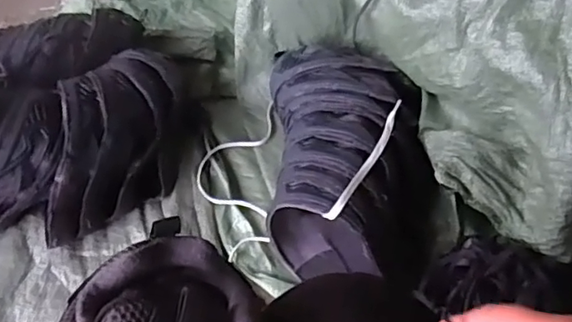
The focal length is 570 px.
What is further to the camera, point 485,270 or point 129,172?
point 129,172

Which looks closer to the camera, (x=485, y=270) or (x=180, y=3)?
(x=485, y=270)

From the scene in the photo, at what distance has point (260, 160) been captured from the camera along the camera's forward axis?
876 millimetres

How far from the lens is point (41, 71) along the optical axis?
2.719 feet

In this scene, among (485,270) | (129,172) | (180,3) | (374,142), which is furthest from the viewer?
(180,3)

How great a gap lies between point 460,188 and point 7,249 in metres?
0.63

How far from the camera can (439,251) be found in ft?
2.45

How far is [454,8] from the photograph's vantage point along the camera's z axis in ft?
2.19

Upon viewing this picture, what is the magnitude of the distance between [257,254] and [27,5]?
28.47 inches

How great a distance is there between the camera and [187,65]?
3.089ft

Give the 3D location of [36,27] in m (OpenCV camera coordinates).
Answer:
(-0.375, -0.201, 0.858)

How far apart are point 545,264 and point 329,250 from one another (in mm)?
265

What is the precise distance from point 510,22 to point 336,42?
12.09 inches

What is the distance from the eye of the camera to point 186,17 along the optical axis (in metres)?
1.06

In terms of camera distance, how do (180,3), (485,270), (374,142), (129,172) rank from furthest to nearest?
(180,3)
(129,172)
(374,142)
(485,270)

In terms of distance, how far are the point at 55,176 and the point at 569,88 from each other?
2.031 feet

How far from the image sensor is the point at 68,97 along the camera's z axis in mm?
755

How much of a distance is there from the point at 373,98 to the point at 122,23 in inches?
16.21

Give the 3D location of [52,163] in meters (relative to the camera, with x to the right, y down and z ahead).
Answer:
(-0.303, 0.004, 0.741)

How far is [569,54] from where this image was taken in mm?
604

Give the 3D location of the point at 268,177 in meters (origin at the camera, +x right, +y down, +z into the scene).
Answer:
(-0.027, 0.024, 0.862)

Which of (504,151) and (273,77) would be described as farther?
(273,77)

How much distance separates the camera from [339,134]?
740 millimetres
